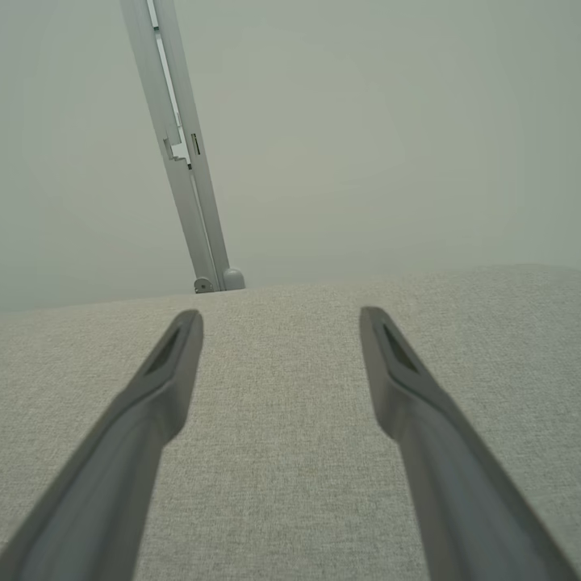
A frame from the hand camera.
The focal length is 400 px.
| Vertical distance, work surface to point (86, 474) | 0.162 metres |
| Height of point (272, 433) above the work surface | 0.000 metres |
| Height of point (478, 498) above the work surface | 0.150 metres |
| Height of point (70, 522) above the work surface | 0.162 metres |
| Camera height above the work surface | 0.213 metres |
